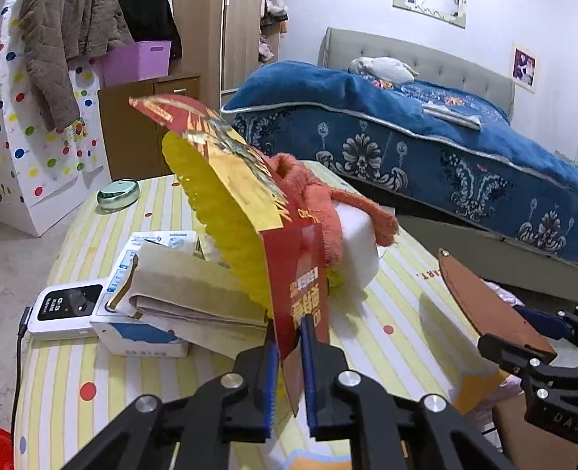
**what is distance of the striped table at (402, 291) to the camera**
24.4 cm

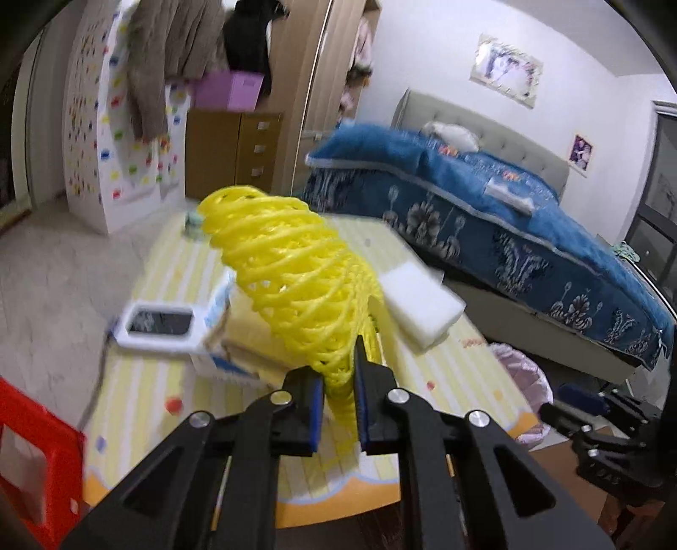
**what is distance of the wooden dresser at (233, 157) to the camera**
120.7 cm

